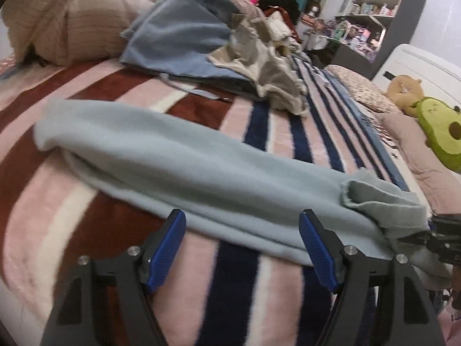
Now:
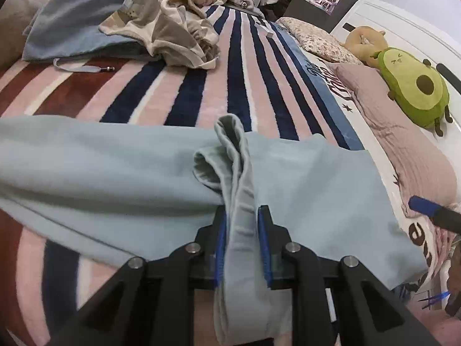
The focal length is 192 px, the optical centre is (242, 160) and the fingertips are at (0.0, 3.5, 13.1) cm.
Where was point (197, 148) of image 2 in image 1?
[335, 181]
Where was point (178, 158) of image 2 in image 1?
[320, 185]
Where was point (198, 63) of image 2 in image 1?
[299, 111]
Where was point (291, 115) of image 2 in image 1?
[362, 160]
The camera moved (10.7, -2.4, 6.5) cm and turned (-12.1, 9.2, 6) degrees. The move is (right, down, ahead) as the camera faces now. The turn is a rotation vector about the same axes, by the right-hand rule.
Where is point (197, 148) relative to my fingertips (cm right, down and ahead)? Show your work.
In image 1: (335, 181)
Lens distortion: too large to triangulate
Estimated depth ≈ 16.7 cm
Right of the camera = (x - centre x) · depth / focal length = (197 - 242) · 16.7 / 192 = -3.9 cm
Down from the camera = (y - centre y) · depth / focal length = (148 - 160) · 16.7 / 192 = -1.0 cm
Offset = (right, down, depth) - fingertips = (-3.9, -1.0, 16.7) - (0.0, 3.5, 13.1) = (-3.9, -4.5, 3.6) cm
If I closed now, would that point be between the fingertips? no
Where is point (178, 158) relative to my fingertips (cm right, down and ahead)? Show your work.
In image 1: (320, 185)
Lens distortion: small
With the camera's turn undone = (320, 185) rotated by (12.1, -9.2, -6) degrees = (286, 138)
Shift in x = 286 - 178 = 108 px
Pixels from centre = 286 - 242 = 44 px
Depth = (focal length · move right - pixels from centre · move ahead) / shift = (192 · 10.7 - 44 · 6.5) / 108 = (2054.4 - 286) / 108 = 1768.4 / 108 = 16.4 cm
Right of the camera ≈ -5.6 cm
Down from the camera ≈ -0.2 cm
Offset = (right, down, depth) - fingertips = (-5.6, -0.2, 16.4) - (0.0, 3.5, 13.1) = (-5.6, -3.7, 3.3) cm
If I closed now, would that point be between the fingertips? no
